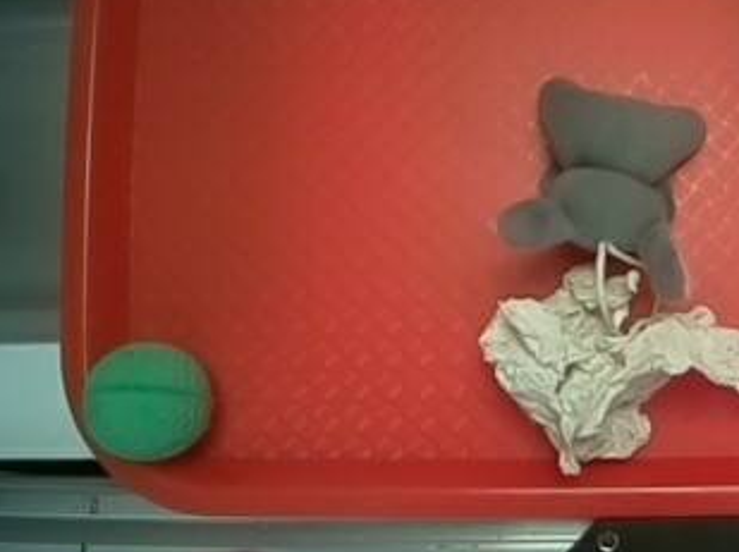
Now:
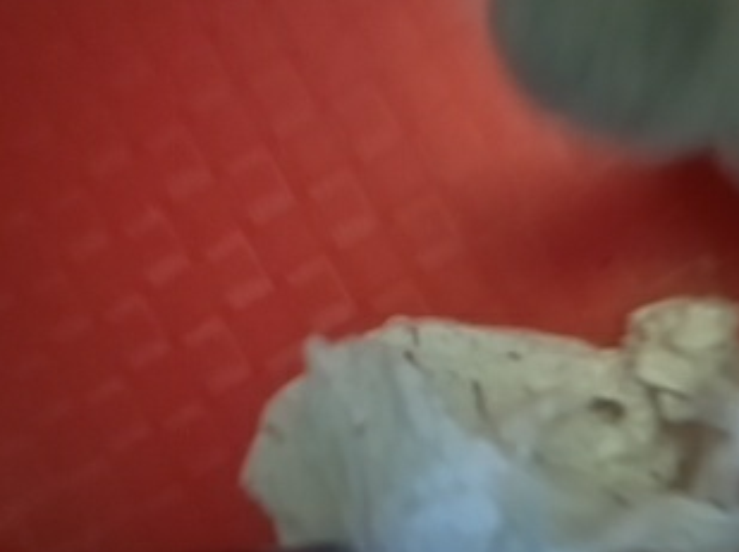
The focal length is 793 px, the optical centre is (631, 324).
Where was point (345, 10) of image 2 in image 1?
[432, 229]
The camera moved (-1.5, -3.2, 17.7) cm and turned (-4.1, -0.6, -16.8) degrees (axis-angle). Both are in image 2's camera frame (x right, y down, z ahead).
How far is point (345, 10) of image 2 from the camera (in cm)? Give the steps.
Same point in image 1: (432, 229)
Lens distortion: small
Without the rotation = (432, 229) rotated by (4.1, 0.6, 16.8) degrees = (483, 119)
Shift in x = 483 - 345 = 138 px
Pixels from centre = 483 - 631 = -148 px
Depth = (focal length * move right - pixels from centre * move ahead) / shift = (793 * (-1.5) - (-148) * 17.7) / 138 = (-1189.5 - (-2619.6)) / 138 = 1430.1 / 138 = 10.4 cm
